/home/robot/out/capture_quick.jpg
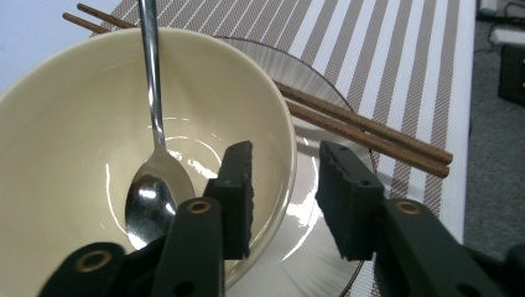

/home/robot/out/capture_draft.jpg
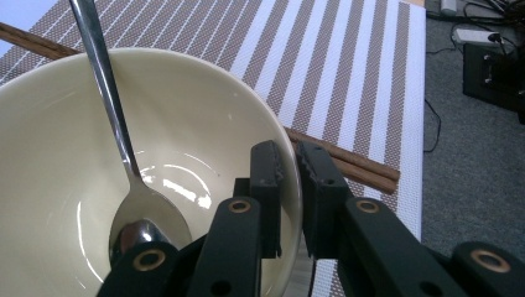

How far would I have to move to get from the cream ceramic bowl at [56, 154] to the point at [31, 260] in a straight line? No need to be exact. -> 4 centimetres
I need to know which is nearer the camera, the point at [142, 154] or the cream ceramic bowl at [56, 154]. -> The cream ceramic bowl at [56, 154]
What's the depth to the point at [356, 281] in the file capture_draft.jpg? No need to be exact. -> 7 centimetres
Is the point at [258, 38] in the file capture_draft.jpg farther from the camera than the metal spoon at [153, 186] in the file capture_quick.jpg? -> Yes
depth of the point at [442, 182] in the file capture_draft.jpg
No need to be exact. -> 91 centimetres
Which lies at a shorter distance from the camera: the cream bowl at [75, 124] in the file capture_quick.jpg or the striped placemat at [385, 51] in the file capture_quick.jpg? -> The cream bowl
